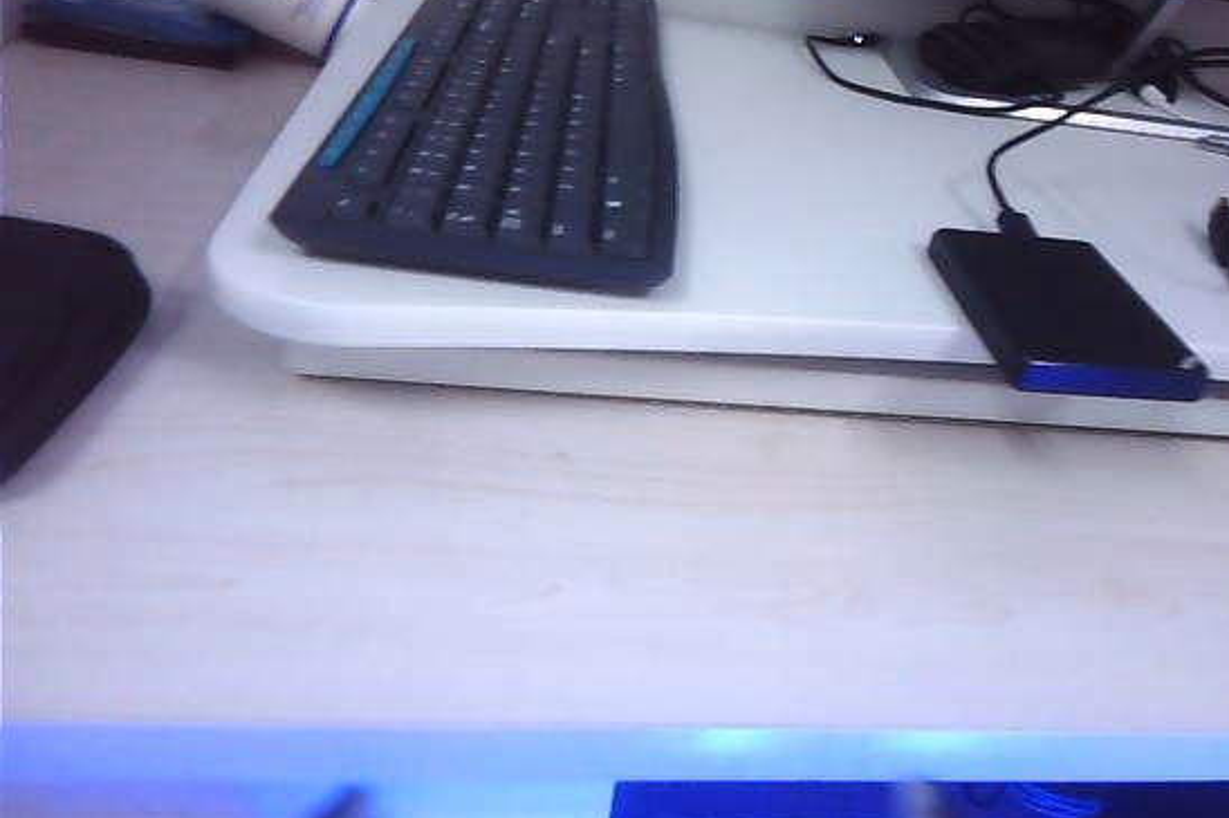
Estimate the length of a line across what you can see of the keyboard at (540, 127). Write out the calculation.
Actual size: about 15.6 cm
Edge pixels: (351, 105), (674, 144)
Size in the image = sqrt((674 - 351)^2 + (144 - 105)^2) = 325 px
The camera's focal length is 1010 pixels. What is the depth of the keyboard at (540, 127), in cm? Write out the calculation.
Depth = focal length * actual size / size in the image = 1010 * 15.6 / 325 = 48.5 cm
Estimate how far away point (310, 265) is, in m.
0.382
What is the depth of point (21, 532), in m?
0.325
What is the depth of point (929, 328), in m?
0.428
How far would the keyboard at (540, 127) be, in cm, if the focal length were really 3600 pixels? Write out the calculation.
Depth = focal length * actual size / size in the image = 3600 * 15.6 / 325 = 172.8 cm
